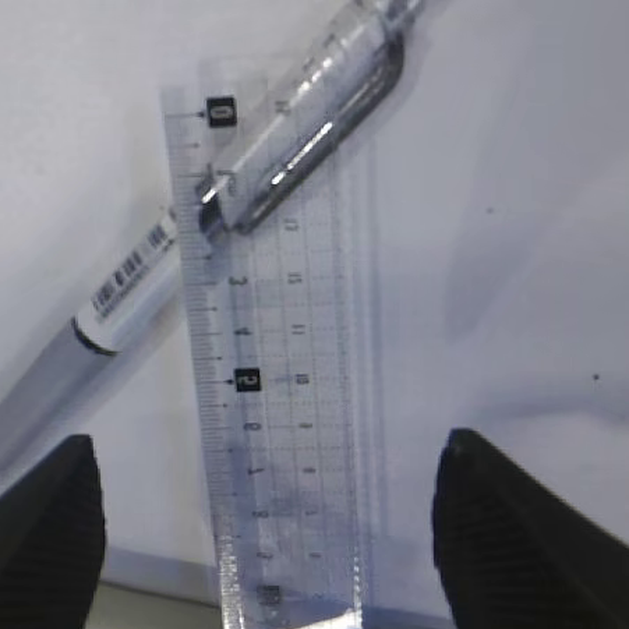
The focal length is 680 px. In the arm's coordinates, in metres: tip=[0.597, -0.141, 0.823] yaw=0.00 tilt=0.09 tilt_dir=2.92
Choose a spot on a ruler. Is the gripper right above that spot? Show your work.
Ruler: pixel (265, 289)
Spot straight below the gripper: (270, 399)
Error right in the picture ≈ -0.001 m
Error up in the picture ≈ 0.023 m
Picture right, in the arm's axes = (cos(yaw), sin(yaw)) = (cos(0.00), sin(0.00)) = (1.000, 0.000)
Picture up, in the arm's axes = (-sin(yaw), cos(yaw)) = (0.000, 1.000)
Move = error right * picture right + error up * picture up = -0.001 * (1.000, 0.000) + 0.023 * (0.000, 1.000) = (-0.001, 0.023) m
Goal = tip + move = (0.597, -0.141) + (-0.001, 0.023) = (0.596, -0.118) m
Length of the move = sqrt((-0.001)^2 + 0.023^2) = 0.023 m
Lined up (within 0.02 m)? 0.023 >= 0.02, so no
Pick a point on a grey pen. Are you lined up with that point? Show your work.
Grey pen: pixel (353, 66)
Spot straight below the gripper: (270, 399)
Error right in the picture ≈ 0.014 m
Error up in the picture ≈ 0.063 m
Picture right, in the arm's axes = (cos(yaw), sin(yaw)) = (cos(0.00), sin(0.00)) = (1.000, 0.000)
Picture up, in the arm's axes = (-sin(yaw), cos(yaw)) = (0.000, 1.000)
Move = error right * picture right + error up * picture up = 0.014 * (1.000, 0.000) + 0.063 * (0.000, 1.000) = (0.014, 0.063) m
Goal = tip + move = (0.597, -0.141) + (0.014, 0.063) = (0.611, -0.078) m
Length of the move = sqrt(0.014^2 + 0.063^2) = 0.065 m
Lined up (within 0.02 m)? 0.065 >= 0.02, so no
